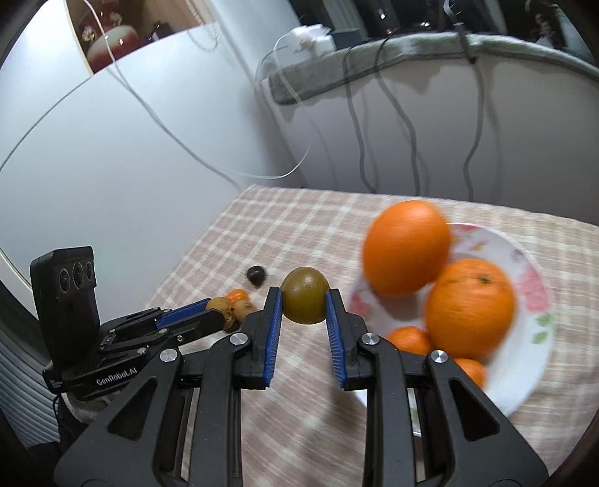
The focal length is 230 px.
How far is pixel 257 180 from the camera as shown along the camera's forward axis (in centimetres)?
52.8

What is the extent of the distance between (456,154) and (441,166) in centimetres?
4.5

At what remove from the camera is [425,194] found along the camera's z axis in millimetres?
456

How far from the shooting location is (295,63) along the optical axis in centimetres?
38.1

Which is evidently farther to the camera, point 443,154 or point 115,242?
point 443,154

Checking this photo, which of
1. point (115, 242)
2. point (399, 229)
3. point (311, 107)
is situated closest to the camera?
point (399, 229)

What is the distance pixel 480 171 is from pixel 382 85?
0.246 meters

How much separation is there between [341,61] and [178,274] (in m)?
0.483

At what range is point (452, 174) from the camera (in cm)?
37.8

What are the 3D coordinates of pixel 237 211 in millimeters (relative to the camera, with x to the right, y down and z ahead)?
(-123, -49, 429)

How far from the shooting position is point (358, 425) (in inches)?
5.01

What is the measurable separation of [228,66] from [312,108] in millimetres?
219

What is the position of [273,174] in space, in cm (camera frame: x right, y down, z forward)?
(-7.0, -15.8, 56.4)

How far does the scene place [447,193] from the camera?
417mm

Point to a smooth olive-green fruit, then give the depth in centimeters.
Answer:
[305,299], 11.8 centimeters

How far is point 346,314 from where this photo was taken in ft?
0.326

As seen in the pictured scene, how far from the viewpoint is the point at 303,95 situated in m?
0.421

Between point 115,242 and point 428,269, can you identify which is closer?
point 428,269
